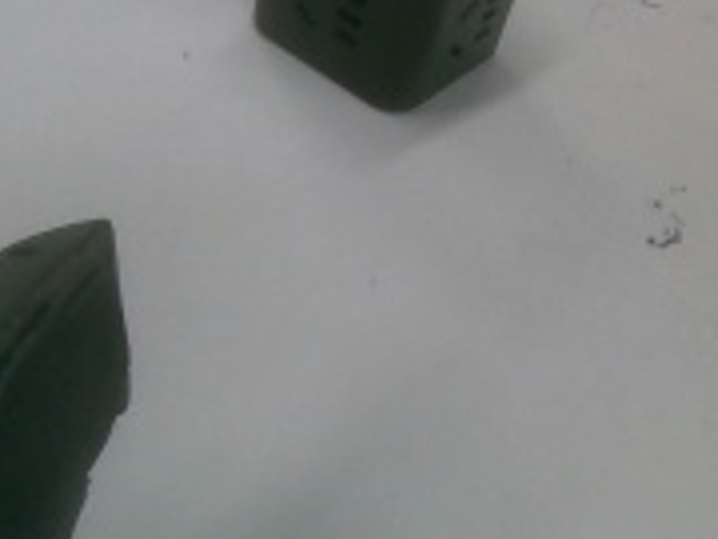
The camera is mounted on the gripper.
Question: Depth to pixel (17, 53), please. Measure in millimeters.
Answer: Close to 224mm.

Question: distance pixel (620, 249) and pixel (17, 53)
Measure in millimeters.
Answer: Close to 164mm.

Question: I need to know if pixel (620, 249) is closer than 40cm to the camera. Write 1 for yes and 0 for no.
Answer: 1

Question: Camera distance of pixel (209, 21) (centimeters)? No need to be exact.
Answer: Approximately 25cm.

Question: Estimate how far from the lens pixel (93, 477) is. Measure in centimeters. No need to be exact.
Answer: It's 15cm away.

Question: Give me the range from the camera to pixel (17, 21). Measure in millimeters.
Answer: It's roughly 233mm from the lens.

